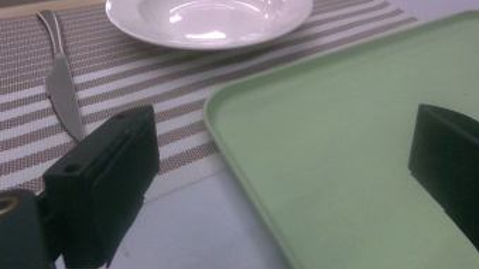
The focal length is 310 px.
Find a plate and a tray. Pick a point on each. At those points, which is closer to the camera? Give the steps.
Plate: pixel (209, 0), depth ~ 37.5 cm
Tray: pixel (379, 94), depth ~ 25.8 cm
Compare the depths: 25.8 < 37.5
Closer to the camera: tray
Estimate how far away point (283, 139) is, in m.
0.217
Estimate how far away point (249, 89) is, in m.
0.251
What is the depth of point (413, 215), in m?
0.178
